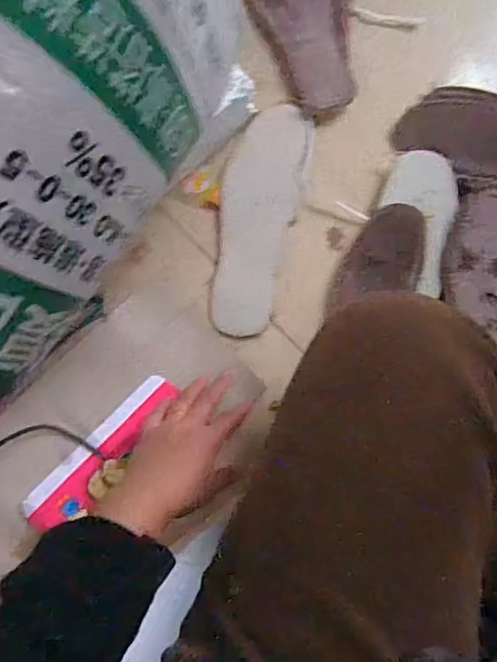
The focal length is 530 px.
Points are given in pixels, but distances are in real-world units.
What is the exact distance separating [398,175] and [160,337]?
12.44 inches

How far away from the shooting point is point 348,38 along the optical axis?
606mm

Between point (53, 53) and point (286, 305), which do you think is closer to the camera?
point (53, 53)

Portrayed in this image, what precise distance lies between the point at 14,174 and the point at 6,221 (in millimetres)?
28

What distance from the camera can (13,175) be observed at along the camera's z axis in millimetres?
304

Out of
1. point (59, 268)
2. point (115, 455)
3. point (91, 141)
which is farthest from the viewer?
point (115, 455)

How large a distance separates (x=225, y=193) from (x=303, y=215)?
92 millimetres

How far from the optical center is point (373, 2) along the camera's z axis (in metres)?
0.707

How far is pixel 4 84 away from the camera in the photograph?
28.5cm

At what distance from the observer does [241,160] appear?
60.2 centimetres

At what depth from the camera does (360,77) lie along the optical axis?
59.8 cm

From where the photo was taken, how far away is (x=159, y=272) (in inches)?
23.69

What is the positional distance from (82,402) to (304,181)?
346mm

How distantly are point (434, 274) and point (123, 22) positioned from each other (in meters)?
0.381

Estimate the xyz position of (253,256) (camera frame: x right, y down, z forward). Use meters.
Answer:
(0.005, -0.085, 0.598)

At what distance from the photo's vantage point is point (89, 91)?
0.311 m

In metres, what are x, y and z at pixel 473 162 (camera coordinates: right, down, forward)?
(0.233, -0.176, 0.544)

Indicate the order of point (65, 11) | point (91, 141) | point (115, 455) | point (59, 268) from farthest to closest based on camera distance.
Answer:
point (115, 455)
point (59, 268)
point (91, 141)
point (65, 11)

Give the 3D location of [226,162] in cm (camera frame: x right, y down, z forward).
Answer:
(-2.5, -19.2, 60.3)

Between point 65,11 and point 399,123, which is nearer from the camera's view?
point 65,11

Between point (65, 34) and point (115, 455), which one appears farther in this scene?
point (115, 455)

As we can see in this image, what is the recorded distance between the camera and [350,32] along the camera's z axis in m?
0.607

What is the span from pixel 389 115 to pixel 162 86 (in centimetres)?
32.3
